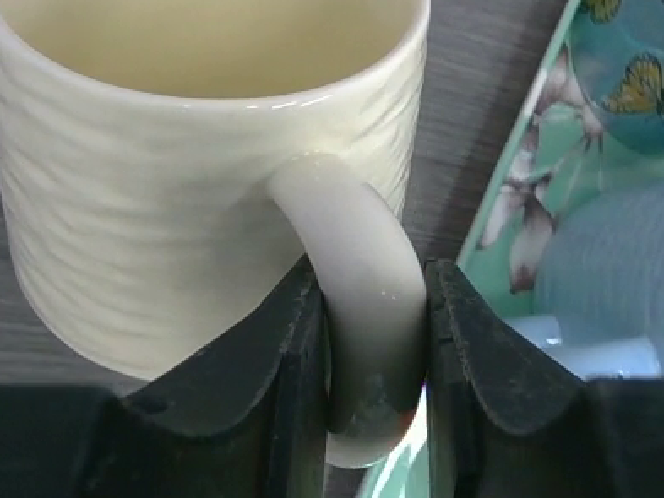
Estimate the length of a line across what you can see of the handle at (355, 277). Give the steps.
Actual span ≈ 5.1 cm
Edges: (329, 156), (392, 446)
Span in the image = √((392 - 329)² + (446 - 156)²) = 297 px
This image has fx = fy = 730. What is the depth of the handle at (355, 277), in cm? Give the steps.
Distance = focal length × actual span / span in the image = 730 × 5.1 / 297 = 12.5 cm
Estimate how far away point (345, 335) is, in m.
0.117
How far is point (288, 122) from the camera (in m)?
0.125
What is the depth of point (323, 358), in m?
0.120
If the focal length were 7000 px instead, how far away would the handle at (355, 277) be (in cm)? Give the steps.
Distance = focal length × actual span / span in the image = 7000 × 5.1 / 297 = 120.2 cm
